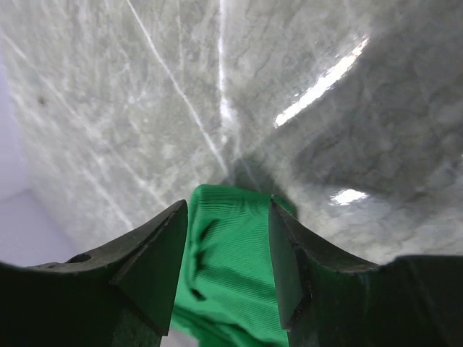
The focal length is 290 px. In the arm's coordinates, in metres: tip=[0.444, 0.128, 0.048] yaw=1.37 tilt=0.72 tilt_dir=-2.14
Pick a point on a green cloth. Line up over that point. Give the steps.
Green cloth: at (226, 299)
Going straight down, the gripper lands at: (263, 178)
Error right in the picture ≈ -0.022 m
Error up in the picture ≈ -0.140 m
Picture right, in the arm's axes = (cos(yaw), sin(yaw)) = (cos(1.37), sin(1.37)) = (0.199, 0.980)
Picture up, in the arm's axes = (-sin(yaw), cos(yaw)) = (-0.980, 0.199)
Move = error right × picture right + error up × picture up = -0.022 × (0.199, 0.980) + (-0.140) × (-0.980, 0.199) = (0.133, -0.049) m
New position = tip + move = (0.444, 0.128) + (0.133, -0.049) = (0.577, 0.079) m
Length of the move = √(0.133² + (-0.049)²) = 0.142 m
Already lined up (within 0.02 m)? 0.142 ≥ 0.02, so no
